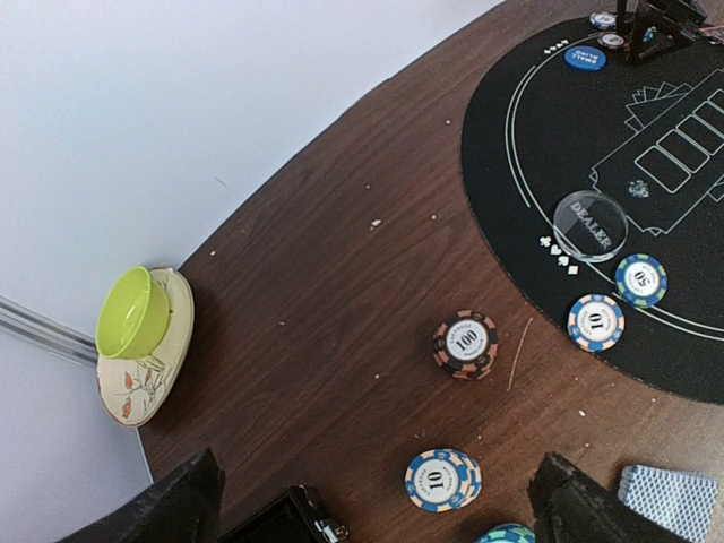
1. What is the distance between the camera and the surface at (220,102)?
~36.8 centimeters.
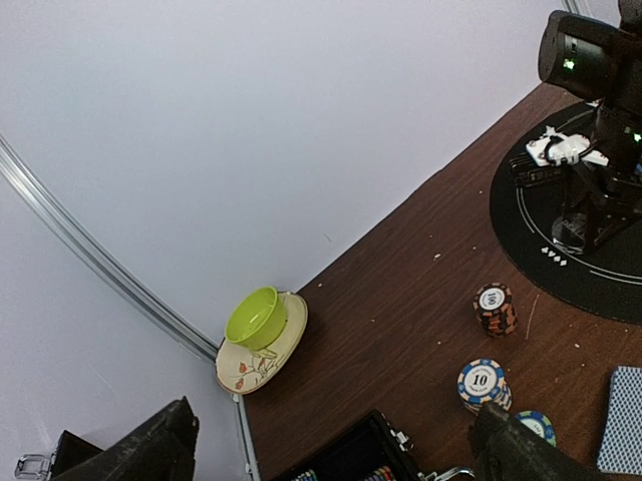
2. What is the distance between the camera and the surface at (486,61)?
~57.2 centimeters.
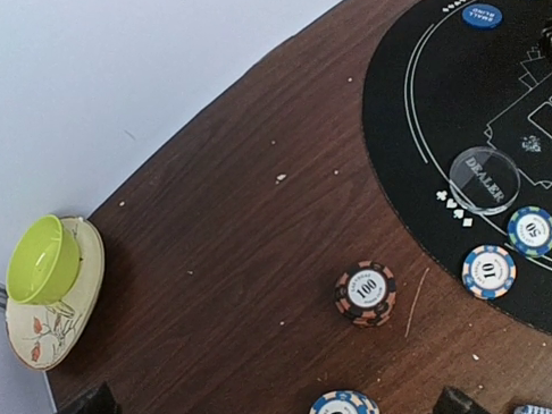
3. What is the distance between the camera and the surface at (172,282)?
~36.3 centimeters.
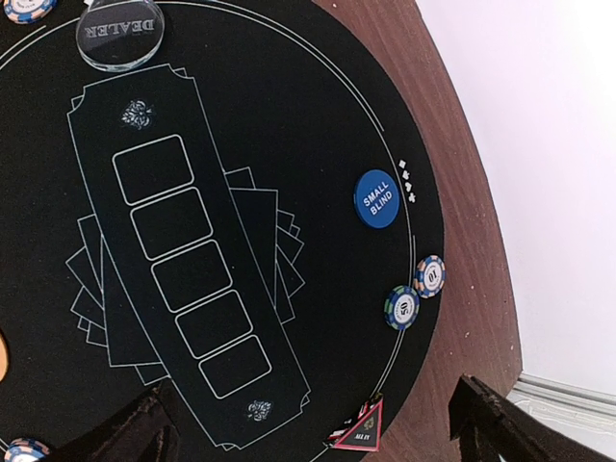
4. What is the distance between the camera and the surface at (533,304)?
~41.1 centimeters.
